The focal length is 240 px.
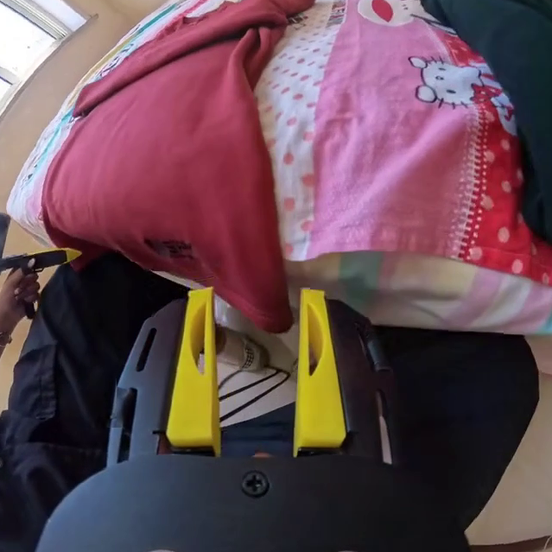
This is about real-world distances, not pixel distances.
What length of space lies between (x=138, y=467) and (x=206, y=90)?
0.253m

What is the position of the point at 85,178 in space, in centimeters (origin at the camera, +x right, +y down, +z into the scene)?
(-23.4, -12.9, 23.2)

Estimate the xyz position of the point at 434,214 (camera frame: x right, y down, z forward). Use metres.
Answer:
(0.087, -0.035, 0.117)

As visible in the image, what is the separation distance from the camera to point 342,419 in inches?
2.41

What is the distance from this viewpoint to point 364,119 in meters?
0.132

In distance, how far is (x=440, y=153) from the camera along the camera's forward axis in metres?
0.111

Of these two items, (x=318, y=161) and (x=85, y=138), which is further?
(x=85, y=138)

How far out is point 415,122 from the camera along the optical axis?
0.117 m

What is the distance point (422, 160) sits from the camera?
0.372 ft

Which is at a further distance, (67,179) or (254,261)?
(67,179)

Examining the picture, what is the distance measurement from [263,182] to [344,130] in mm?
62

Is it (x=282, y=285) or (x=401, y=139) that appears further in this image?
(x=282, y=285)

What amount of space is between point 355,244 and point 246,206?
0.077 m

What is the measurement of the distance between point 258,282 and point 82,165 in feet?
0.964

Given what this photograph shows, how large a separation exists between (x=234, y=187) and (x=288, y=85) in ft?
0.344

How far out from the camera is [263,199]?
15.6 centimetres

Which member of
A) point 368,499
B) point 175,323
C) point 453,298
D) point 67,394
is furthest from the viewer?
point 67,394

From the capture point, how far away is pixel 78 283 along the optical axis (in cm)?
29.3

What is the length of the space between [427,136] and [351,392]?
0.462 feet

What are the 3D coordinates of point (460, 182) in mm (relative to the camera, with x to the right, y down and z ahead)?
(104, -54, 110)

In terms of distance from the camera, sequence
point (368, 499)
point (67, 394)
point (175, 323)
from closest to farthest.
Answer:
point (368, 499) → point (175, 323) → point (67, 394)

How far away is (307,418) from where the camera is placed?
0.202ft

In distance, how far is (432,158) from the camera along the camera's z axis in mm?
112
